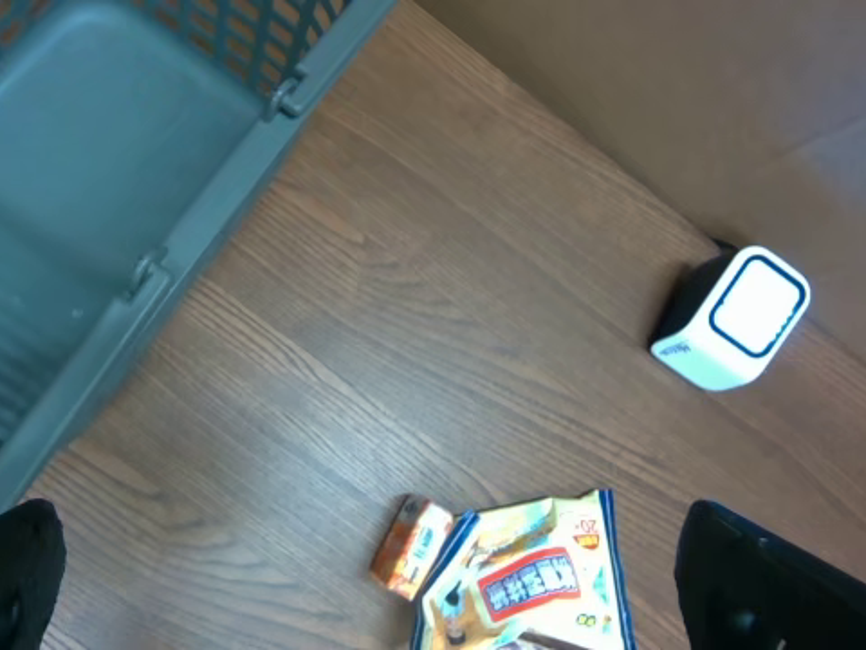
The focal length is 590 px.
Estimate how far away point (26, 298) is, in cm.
45.2
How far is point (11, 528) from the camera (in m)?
0.084
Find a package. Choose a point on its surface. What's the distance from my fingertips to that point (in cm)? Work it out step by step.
Where the fingertips would meet: pixel (355, 534), depth ≈ 9.5 cm
Package: pixel (524, 593), depth ≈ 47.9 cm
Forward = object depth - fingertip depth = 47.9 - 9.5 = 38.4 cm
Right of the fingertips ≈ 13.5 cm
Down from the fingertips ≈ 18.5 cm
Straight-line distance = √(forward² + right² + down²) = √(38.4² + 13.5² + 18.5²) = 44.7 cm
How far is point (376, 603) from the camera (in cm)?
49.6
